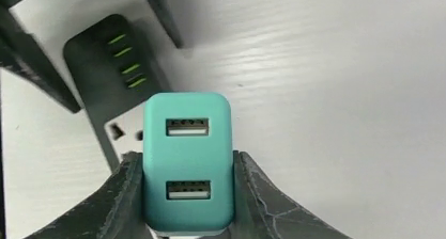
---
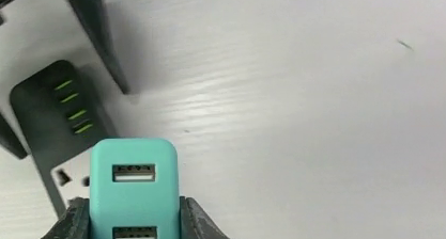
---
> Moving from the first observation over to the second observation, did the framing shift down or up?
up
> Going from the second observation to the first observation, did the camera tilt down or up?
down
